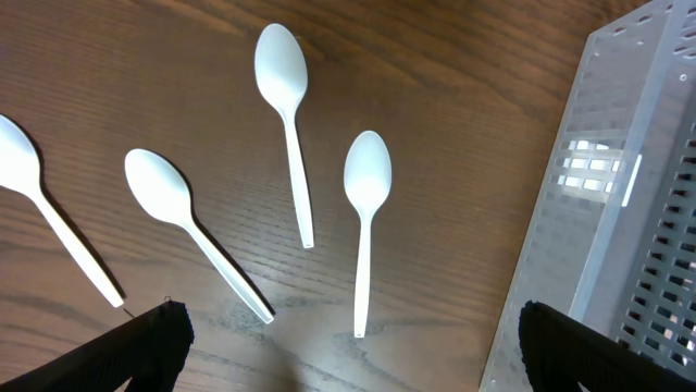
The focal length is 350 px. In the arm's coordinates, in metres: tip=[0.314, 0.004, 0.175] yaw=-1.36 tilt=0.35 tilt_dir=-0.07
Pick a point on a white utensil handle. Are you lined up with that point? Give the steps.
White utensil handle: at (85, 260)
Going straight down, the gripper lands at: (325, 210)
Offset right in the picture ≈ -0.184 m
Offset up in the picture ≈ -0.039 m
Picture right, in the arm's axes = (cos(yaw), sin(yaw)) = (cos(-1.36), sin(-1.36)) = (0.209, -0.978)
Picture up, in the arm's axes = (-sin(yaw), cos(yaw)) = (0.978, 0.209)
Move = offset right × picture right + offset up × picture up = -0.184 × (0.209, -0.978) + (-0.039) × (0.978, 0.209) = (-0.077, 0.172) m
Goal = tip + move = (0.314, 0.004) + (-0.077, 0.172) = (0.237, 0.176) m
Length of the move = √((-0.077)² + 0.172²) = 0.188 m
Lined up (within 0.02 m)? 0.188 ≥ 0.02, so no
